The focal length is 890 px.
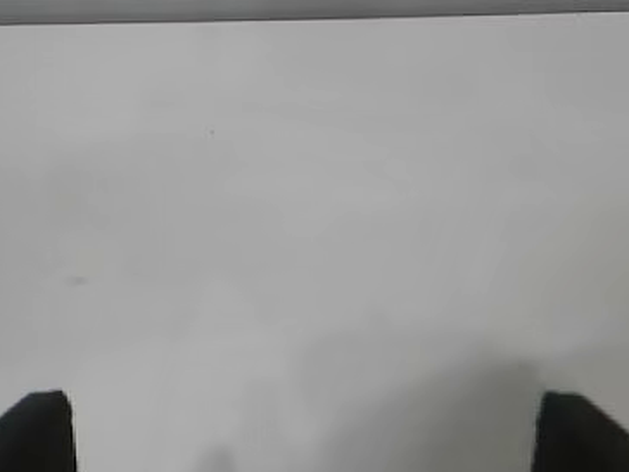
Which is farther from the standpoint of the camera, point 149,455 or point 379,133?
point 379,133

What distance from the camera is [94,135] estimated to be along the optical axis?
0.976 feet

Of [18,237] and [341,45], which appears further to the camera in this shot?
[341,45]

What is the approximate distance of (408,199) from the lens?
0.331 metres

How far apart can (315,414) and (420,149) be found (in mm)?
115

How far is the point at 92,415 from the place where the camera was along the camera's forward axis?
0.260m

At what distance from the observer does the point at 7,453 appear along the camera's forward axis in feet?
0.324

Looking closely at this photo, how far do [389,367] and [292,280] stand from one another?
4.4cm

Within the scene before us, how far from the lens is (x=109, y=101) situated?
0.305 m

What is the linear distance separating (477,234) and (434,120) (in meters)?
0.049

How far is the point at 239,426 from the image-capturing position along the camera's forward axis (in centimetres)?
27.4

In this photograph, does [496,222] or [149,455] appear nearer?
[149,455]

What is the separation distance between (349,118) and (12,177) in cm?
12.4

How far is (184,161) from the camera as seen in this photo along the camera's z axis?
305mm

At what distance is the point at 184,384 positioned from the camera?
0.273 m

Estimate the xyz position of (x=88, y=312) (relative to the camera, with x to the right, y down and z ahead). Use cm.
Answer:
(-6.9, 2.3, 27.3)

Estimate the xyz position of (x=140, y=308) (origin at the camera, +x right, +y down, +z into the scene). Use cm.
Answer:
(-5.4, 2.3, 27.8)

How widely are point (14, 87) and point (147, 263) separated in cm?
7.4

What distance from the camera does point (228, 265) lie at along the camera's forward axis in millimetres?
295

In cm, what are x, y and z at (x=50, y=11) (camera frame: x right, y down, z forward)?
(-9.1, -7.8, 31.1)

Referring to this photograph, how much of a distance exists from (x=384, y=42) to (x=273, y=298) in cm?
12.3
